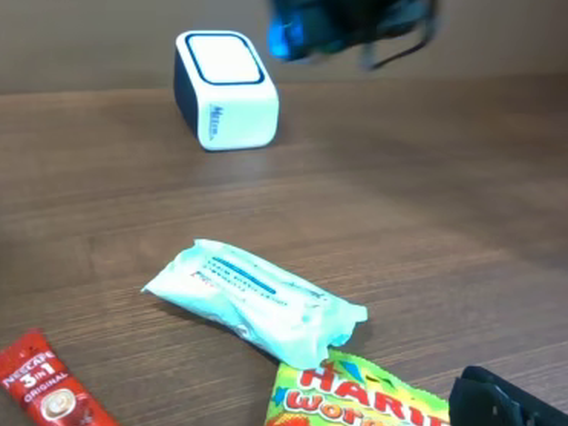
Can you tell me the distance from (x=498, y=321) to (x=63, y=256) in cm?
31.9

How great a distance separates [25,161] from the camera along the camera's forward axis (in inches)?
17.03

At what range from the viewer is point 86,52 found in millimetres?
559

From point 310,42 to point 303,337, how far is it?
21.7cm

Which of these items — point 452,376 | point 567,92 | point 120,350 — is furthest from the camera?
point 567,92

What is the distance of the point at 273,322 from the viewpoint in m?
0.304

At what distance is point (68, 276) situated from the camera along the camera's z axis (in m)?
0.329

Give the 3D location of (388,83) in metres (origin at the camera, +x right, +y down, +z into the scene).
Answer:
(0.151, -0.193, 0.774)

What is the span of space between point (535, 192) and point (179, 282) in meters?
0.420

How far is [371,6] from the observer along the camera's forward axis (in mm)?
352

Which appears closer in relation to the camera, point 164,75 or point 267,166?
point 267,166

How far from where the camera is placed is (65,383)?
9.93 inches

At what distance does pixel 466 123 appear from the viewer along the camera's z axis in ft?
2.288

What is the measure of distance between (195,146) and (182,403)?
0.301m

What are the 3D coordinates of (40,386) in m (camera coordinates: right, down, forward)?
(-0.130, 0.093, 0.248)

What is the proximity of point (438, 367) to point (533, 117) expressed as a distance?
1.777 ft

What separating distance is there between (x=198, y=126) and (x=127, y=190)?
0.355 ft

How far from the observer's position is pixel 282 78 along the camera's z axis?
709 millimetres

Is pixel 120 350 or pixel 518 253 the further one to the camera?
pixel 518 253

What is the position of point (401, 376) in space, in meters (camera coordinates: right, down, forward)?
(0.072, 0.102, 0.322)

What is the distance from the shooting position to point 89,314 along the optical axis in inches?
12.05

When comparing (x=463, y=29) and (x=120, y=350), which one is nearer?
(x=120, y=350)

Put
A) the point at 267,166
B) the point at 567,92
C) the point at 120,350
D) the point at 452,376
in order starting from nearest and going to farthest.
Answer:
the point at 120,350
the point at 452,376
the point at 267,166
the point at 567,92
